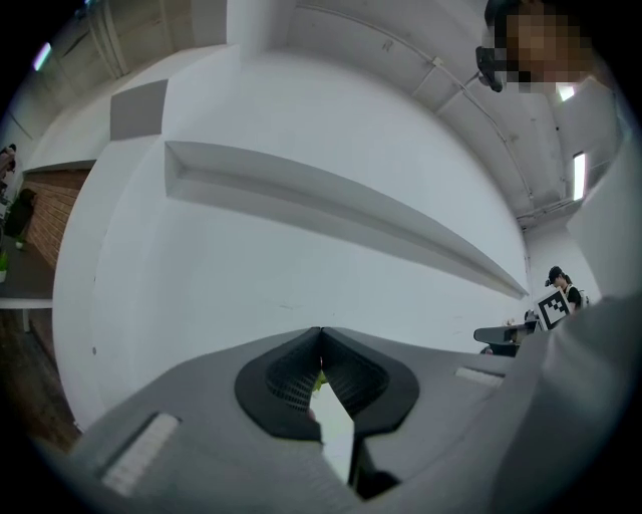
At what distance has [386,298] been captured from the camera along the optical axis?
622mm

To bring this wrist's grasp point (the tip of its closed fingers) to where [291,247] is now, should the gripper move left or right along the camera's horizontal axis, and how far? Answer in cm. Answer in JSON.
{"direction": "left", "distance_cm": 11.9}

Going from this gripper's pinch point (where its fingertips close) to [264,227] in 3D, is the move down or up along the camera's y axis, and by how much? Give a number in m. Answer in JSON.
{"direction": "up", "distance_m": 0.156}

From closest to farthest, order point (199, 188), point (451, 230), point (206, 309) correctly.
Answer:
point (206, 309), point (199, 188), point (451, 230)

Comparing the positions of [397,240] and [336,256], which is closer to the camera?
[336,256]

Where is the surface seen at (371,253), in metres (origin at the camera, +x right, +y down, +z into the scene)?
(0.220, -0.007, 0.645)

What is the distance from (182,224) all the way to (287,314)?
52.4 cm

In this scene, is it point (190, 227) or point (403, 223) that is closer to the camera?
point (190, 227)

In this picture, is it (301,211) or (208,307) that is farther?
(301,211)

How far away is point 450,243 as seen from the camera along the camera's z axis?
0.753 m

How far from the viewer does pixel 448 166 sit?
2.584ft

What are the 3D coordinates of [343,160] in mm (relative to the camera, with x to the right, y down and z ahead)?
(79, -342, 489)

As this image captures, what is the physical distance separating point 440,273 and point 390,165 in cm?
68.2

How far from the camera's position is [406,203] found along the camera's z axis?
1.775ft

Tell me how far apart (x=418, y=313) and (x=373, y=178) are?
2.204ft

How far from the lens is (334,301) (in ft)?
1.821

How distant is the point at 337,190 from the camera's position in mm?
553

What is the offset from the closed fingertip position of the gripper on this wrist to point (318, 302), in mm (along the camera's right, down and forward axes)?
(-19, 121, 428)

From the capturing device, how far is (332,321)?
53.7 centimetres

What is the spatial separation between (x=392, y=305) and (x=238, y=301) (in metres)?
0.626

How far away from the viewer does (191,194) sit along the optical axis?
0.472m

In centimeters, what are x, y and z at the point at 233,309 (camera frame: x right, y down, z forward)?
(-29.8, 18.5, 45.2)

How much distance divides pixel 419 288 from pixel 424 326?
0.208 metres

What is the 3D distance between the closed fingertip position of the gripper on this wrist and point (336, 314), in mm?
472

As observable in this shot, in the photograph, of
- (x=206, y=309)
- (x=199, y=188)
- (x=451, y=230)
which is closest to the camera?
(x=206, y=309)

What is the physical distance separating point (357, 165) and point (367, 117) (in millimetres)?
402

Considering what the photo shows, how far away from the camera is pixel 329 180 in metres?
0.501
